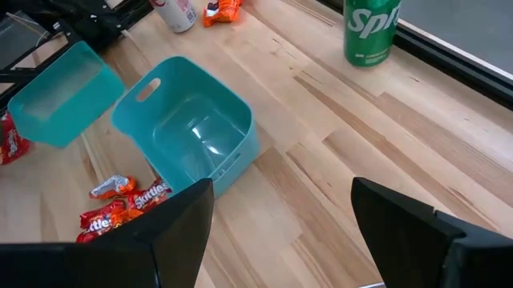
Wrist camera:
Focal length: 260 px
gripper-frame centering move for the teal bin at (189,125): 129 millimeters to the left, 65 millimeters down.
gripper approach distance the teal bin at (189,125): 314 millimeters.
